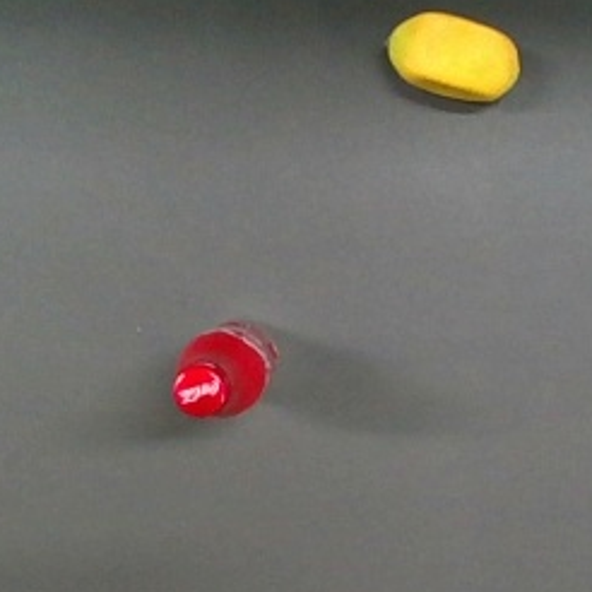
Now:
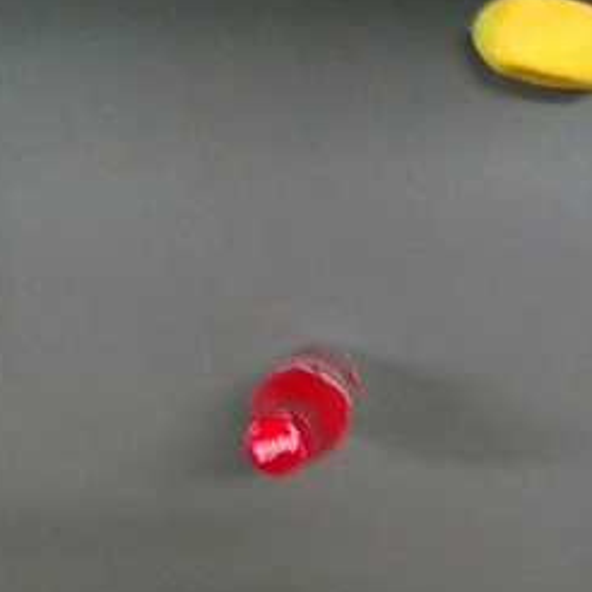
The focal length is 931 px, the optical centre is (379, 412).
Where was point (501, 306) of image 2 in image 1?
[408, 291]
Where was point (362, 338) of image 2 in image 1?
[282, 316]
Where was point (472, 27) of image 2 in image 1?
[388, 42]
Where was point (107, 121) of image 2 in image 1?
[54, 110]
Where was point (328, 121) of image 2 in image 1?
[257, 119]
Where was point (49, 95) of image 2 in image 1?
[1, 83]
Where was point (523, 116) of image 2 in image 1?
[431, 123]
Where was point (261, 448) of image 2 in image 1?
[186, 393]
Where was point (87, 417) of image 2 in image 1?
[26, 382]
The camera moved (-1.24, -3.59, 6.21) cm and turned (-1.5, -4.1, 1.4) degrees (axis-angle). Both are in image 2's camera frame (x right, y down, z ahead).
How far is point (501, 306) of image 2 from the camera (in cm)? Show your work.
Match in image 1: (408, 291)
Lens distortion: small
Corrected for the turn = (408, 291) rotated by (1.5, 4.1, -1.4) degrees = (472, 264)
Disparity in y = 264 - 306 = -42 px
Pixels from centre = 264 - 412 = -148 px
Depth = (focal length * move down - pixels from centre * move ahead) / disparity = (931 * (-3.59) - (-148) * 6.21) / (-42) = (-3342.29 - (-919.08)) / (-42) = -2423.21 / (-42) = 57.7 cm
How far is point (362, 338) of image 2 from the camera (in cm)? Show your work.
Match in image 1: (282, 316)
Lens distortion: small
Corrected for the turn = (282, 316) rotated by (1.5, 4.1, -1.4) degrees = (346, 293)
Disparity in y = 293 - 338 = -45 px
Pixels from centre = 293 - 412 = -119 px
Depth = (focal length * move down - pixels from centre * move ahead) / disparity = (931 * (-3.59) - (-119) * 6.21) / (-45) = (-3342.29 - (-738.99)) / (-45) = -2603.3 / (-45) = 57.9 cm
